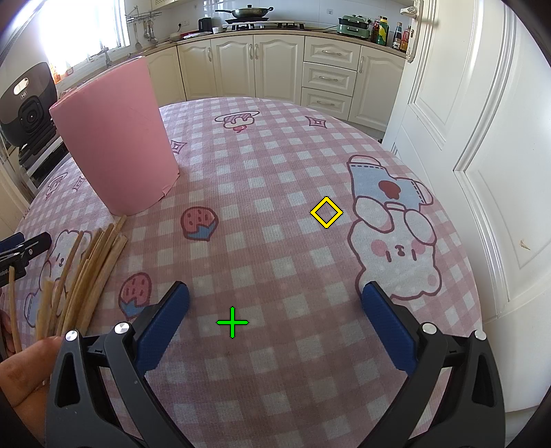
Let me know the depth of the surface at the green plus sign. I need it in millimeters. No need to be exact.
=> Roughly 101mm
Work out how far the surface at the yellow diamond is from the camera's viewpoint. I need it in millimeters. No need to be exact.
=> Roughly 143mm
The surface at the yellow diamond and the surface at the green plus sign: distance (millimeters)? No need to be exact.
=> Roughly 92mm
